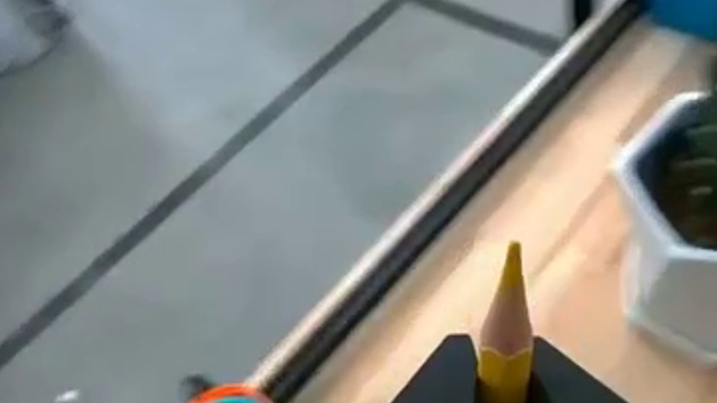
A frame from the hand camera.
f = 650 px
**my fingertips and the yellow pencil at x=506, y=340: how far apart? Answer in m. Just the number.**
0.019

